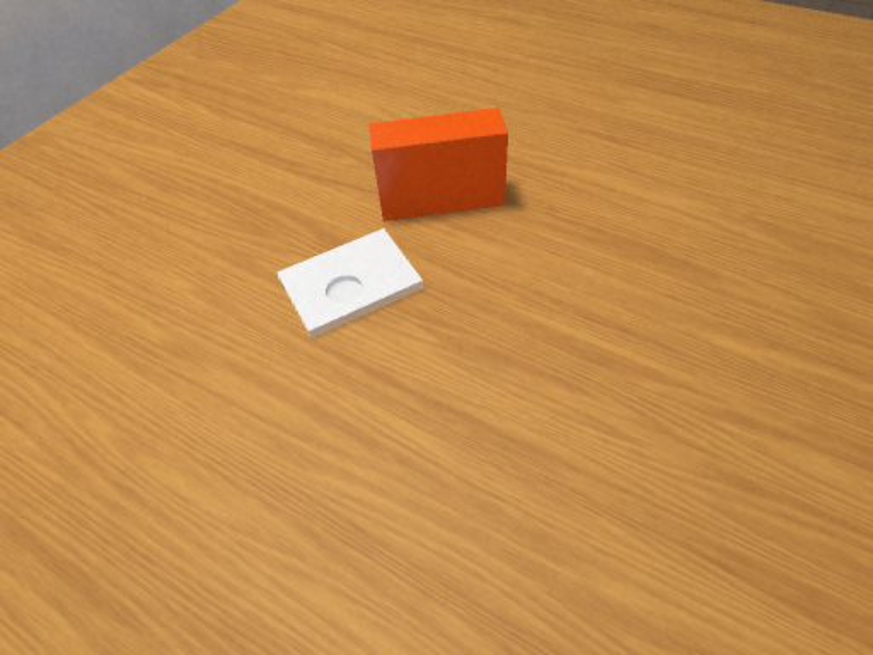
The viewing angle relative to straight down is 38°.
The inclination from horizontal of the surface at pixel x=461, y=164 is 90°.
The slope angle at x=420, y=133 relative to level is 1°.
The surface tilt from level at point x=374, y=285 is 0°.
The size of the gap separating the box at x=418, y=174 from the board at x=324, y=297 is 1.5 centimetres.
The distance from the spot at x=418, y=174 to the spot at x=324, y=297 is 11.0 centimetres.
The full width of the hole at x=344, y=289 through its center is 2.5 centimetres.
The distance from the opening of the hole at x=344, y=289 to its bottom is 0.6 centimetres.
